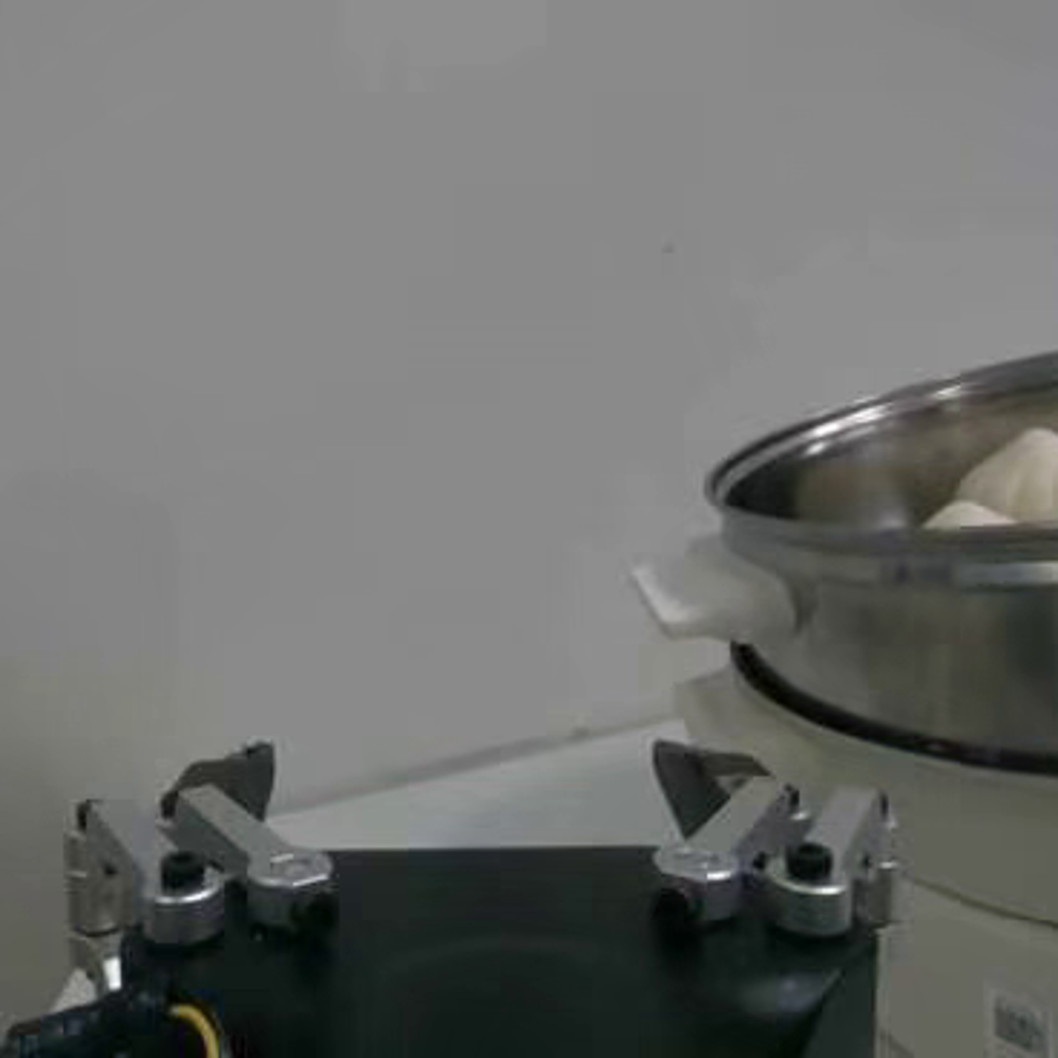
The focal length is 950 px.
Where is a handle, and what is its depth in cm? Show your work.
Pixel: (711, 593)
Opposite edges: (658, 623), (769, 574)
Span in the image = sqrt((769 - 658)^2 + (623 - 574)^2) = 121 px
Physical span: about 4.2 cm
Depth = focal length * physical span / span in the image = 950 * 4.2 / 121 = 33.0 cm
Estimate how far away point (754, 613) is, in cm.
33.1
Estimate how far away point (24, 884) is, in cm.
75.7
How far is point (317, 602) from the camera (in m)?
0.696
